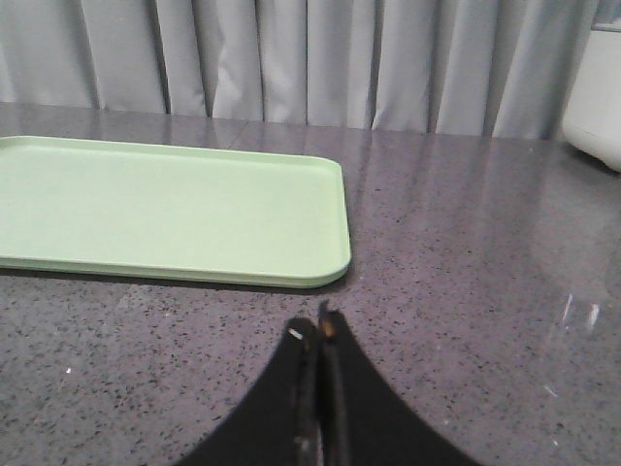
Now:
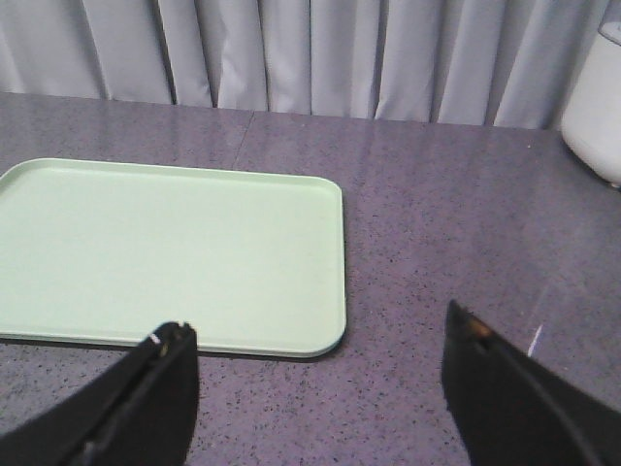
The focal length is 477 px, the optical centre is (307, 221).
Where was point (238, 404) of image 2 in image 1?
[223, 327]
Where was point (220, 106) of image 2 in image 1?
[215, 116]
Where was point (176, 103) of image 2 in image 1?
[169, 112]
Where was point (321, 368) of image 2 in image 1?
[323, 300]
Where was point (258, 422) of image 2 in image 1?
[247, 343]
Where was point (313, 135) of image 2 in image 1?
[310, 136]
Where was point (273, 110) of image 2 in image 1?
[268, 119]
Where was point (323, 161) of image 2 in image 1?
[320, 153]
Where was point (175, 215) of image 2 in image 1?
[160, 180]
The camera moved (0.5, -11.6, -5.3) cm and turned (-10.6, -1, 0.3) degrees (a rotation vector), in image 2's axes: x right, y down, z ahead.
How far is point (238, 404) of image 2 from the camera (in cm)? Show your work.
Match in image 1: (223, 327)
Lens distortion: small
Corrected for the turn = (223, 327) rotated by (10.6, 1, -0.3) degrees = (234, 237)
Disparity in y = 237 − 404 = -167 px
Pixels from centre = 237 − 221 = 16 px
Depth = (focal length × move down − pixels from centre × move ahead) / disparity = (477 × (-11.6) − 16 × (-5.3)) / (-167) = (-5533.2 − (-84.8)) / (-167) = -5448.4 / (-167) = 32.6 cm
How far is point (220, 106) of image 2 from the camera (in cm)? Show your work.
Match in image 1: (215, 116)
Lens distortion: small
Corrected for the turn = (215, 116) rotated by (10.6, 1, -0.3) degrees = (217, 19)
Disparity in y = 19 − 106 = -87 px
Pixels from centre = 19 − 221 = -202 px
Depth = (focal length × move down − pixels from centre × move ahead) / disparity = (477 × (-11.6) − (-202) × (-5.3)) / (-87) = (-5533.2 − 1070.6) / (-87) = -6603.8 / (-87) = 75.9 cm
